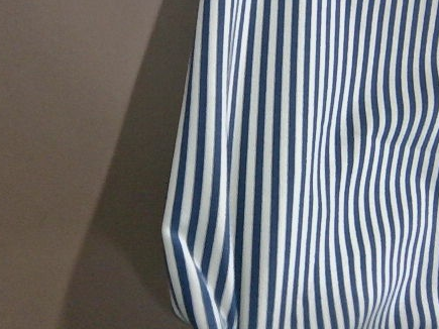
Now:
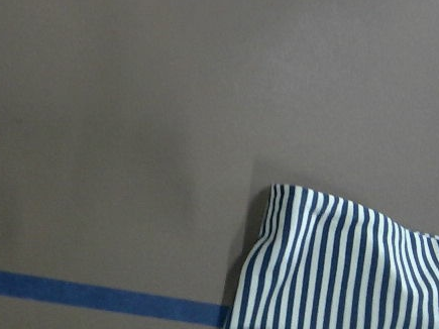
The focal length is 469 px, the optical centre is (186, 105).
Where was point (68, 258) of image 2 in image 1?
out of view
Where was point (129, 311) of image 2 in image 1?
out of view
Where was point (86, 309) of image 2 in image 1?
out of view
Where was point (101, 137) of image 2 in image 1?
out of view
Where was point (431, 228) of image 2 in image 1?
out of view
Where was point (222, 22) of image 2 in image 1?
out of view
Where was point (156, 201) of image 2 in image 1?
out of view
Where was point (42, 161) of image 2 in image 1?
out of view
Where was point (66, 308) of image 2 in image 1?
out of view
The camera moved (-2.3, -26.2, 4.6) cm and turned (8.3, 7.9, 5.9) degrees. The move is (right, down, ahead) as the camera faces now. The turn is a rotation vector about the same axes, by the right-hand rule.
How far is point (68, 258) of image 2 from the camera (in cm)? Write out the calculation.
Same point in image 1: out of view, so can't triangulate
Depth by eye ≈ 21.2 cm
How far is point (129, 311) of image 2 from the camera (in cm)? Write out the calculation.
Same point in image 1: out of view, so can't triangulate
Depth by eye ≈ 21.3 cm
